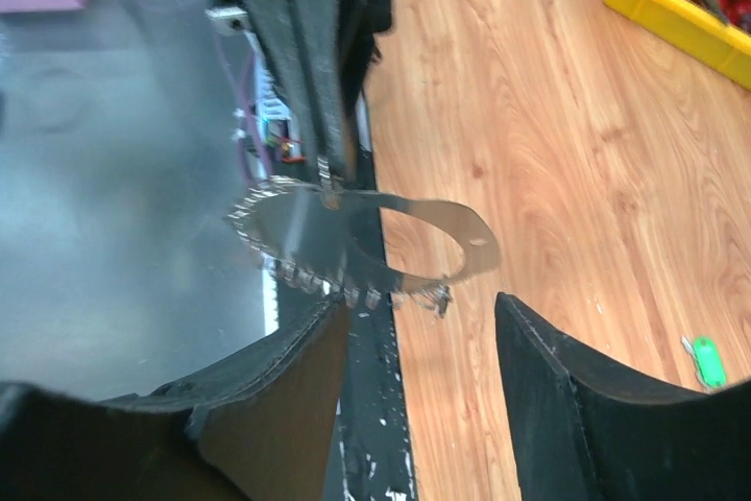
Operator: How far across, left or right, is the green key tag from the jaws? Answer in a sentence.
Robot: Centering the tool tip on the green key tag calls for a sideways translation of 11.2 in to the right.
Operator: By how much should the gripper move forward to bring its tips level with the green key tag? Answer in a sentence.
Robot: Ignoring sideways offset, the green key tag is ahead of the fingertips along the gripper's axis by 4.9 in.
